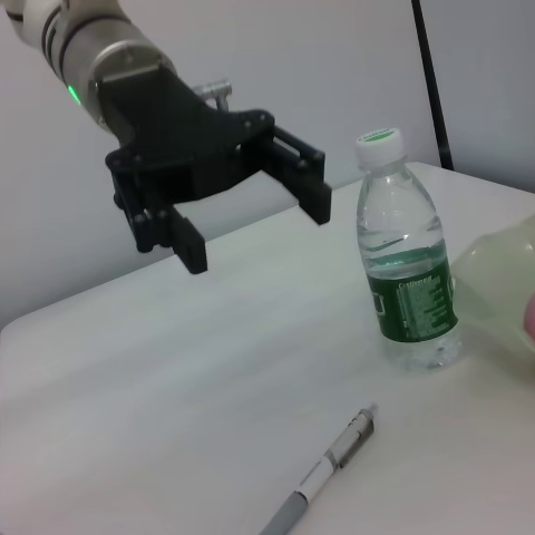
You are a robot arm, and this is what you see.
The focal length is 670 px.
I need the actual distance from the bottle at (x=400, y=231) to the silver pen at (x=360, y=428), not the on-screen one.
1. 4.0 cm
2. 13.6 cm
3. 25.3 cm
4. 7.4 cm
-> 2. 13.6 cm
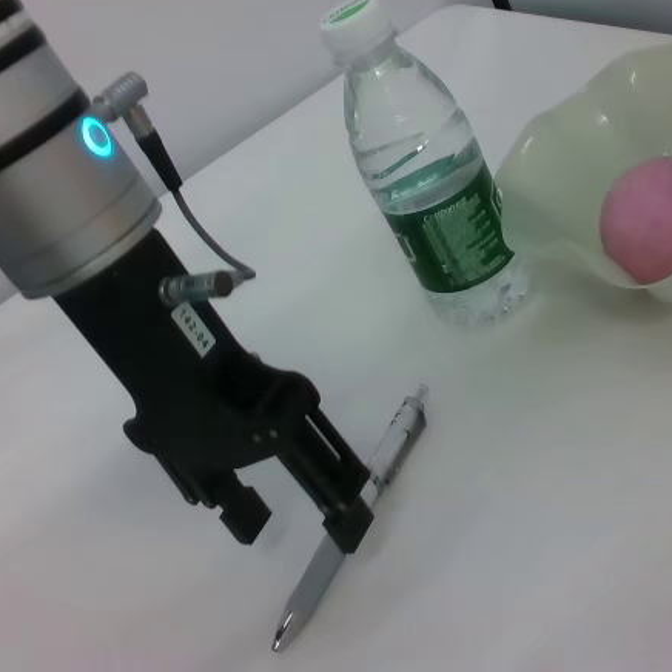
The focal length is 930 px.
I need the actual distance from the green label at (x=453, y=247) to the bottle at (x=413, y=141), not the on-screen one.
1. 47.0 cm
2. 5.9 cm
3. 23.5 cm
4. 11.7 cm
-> 2. 5.9 cm
